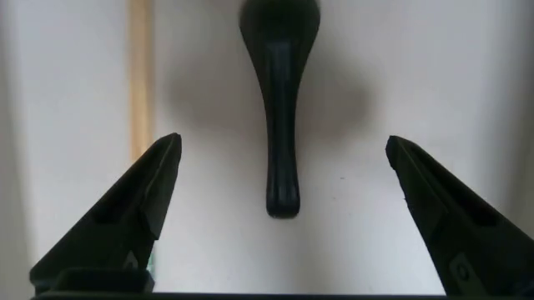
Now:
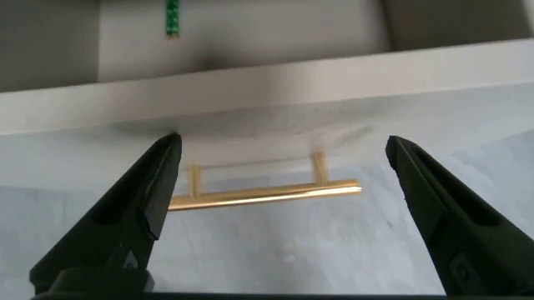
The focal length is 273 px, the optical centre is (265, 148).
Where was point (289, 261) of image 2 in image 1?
hidden
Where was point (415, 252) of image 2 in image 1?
hidden
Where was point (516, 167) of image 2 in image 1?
out of view
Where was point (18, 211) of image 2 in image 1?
out of view
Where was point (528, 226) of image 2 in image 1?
out of view
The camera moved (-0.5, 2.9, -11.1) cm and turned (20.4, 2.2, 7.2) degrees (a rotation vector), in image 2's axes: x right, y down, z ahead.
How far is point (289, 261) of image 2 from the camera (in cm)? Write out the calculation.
Same point in image 1: hidden, so can't triangulate
Depth ≈ 63.5 cm
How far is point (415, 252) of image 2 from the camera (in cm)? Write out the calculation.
Same point in image 1: hidden, so can't triangulate
Depth ≈ 61.9 cm
